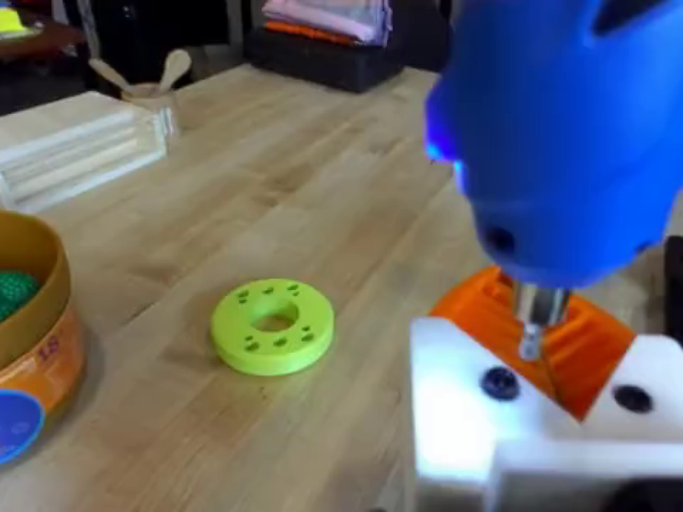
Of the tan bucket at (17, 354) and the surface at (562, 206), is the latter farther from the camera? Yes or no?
No
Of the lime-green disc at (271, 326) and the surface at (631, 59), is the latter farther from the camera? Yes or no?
No
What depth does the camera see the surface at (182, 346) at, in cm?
40.5 centimetres
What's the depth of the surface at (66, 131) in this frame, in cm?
58.2 centimetres
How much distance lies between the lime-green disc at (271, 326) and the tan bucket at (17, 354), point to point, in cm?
17.1 centimetres
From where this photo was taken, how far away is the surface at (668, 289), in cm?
46.6 centimetres
